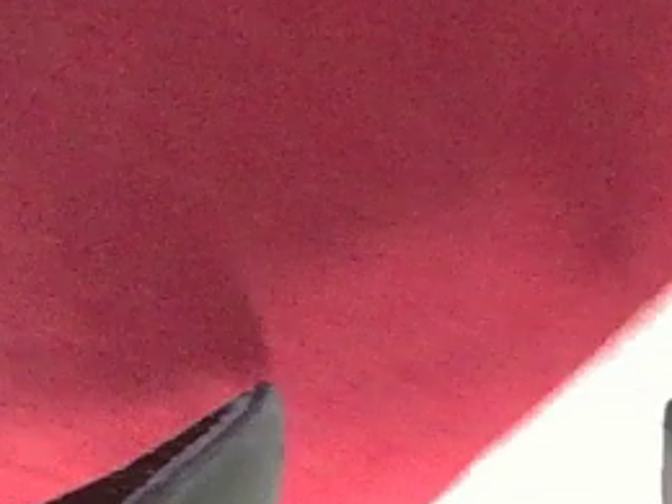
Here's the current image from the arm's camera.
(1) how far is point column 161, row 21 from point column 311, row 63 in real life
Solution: It comes to 19 millimeters.
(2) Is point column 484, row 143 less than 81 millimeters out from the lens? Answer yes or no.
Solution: No.
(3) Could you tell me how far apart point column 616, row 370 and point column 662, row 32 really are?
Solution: Approximately 72 millimeters.
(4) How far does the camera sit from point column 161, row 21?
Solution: Somewhere near 128 millimeters.
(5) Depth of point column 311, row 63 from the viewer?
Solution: Point column 311, row 63 sits about 135 millimeters away.
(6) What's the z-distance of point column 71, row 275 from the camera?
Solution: Approximately 149 millimeters.
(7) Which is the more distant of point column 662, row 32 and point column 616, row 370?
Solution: point column 616, row 370
